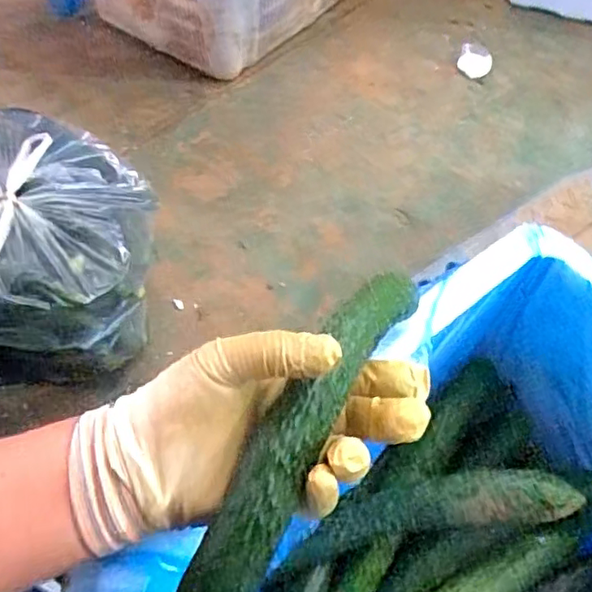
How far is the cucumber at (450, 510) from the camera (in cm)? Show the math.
Edge pixels: (286, 557), (586, 500)
Real size ≈ 22.9 cm
Size in pixels = √((586 - 286)² + (557 - 500)²) = 305 px
Focal length ≈ 580 px
Distance = focal length · real size / size in pixels = 580 · 22.9 / 305 = 43.5 cm
